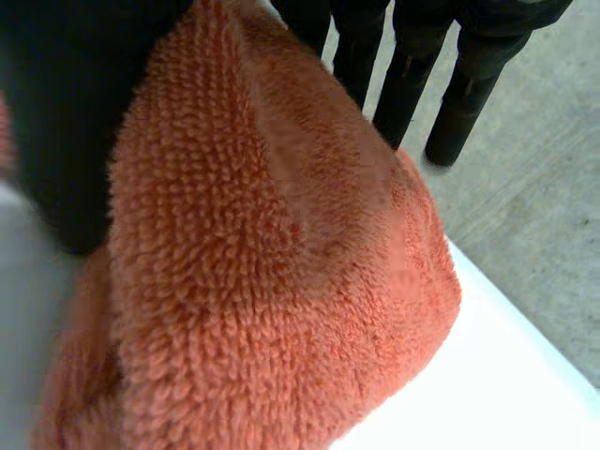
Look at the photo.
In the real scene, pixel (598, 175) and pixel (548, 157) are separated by 66 mm, point to point.
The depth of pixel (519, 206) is 566 mm.
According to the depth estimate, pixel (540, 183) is 552 mm from the camera.
